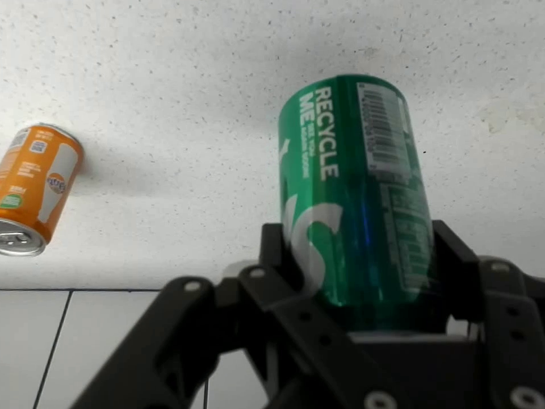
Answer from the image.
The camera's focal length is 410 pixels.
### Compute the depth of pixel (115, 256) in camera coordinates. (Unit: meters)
Roughly 0.54 m from the viewpoint.

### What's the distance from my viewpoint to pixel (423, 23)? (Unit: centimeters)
Looks like 30 cm.

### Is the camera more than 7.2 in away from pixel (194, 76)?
Yes.

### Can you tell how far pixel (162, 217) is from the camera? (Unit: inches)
I'd say 19 in.

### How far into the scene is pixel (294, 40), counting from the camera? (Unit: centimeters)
About 31 cm from the camera.

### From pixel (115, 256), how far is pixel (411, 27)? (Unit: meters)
They're about 0.43 m apart.

